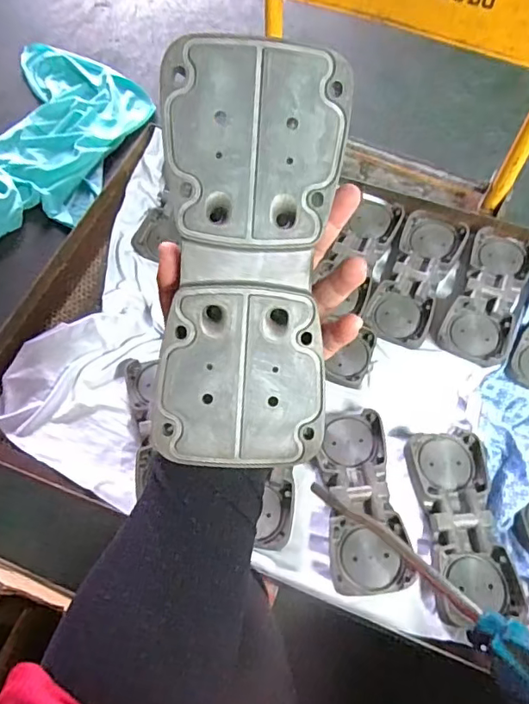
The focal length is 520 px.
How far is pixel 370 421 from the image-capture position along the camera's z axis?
2.449ft

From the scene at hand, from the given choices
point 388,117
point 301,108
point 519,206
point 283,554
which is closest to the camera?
point 301,108

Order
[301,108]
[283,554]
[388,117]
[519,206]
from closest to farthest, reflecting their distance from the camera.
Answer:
[301,108], [283,554], [519,206], [388,117]

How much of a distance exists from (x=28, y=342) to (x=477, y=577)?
721 millimetres

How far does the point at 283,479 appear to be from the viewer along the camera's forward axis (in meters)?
0.712

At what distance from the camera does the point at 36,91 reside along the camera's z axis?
4.281ft

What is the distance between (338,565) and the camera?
2.111 ft

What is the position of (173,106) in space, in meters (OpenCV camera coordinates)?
(-0.047, -0.129, 0.274)

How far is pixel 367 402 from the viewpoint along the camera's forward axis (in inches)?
31.51

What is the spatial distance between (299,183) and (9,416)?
0.657 m

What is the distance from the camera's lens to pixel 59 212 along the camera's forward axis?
114.7 centimetres

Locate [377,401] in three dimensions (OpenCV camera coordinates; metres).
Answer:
(0.173, 0.075, 0.798)

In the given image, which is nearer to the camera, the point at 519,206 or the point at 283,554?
the point at 283,554

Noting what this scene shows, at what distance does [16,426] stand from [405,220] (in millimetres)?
706

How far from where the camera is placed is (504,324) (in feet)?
2.659

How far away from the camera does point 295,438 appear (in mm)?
315

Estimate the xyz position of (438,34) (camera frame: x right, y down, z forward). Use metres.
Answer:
(0.234, -0.429, 0.708)

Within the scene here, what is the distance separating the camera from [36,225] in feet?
3.748

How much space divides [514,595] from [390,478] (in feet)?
0.654

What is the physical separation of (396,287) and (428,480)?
0.320m

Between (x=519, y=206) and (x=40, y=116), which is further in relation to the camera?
(x=40, y=116)

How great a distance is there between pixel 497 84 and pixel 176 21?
883 mm

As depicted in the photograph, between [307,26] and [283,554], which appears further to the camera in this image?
[307,26]
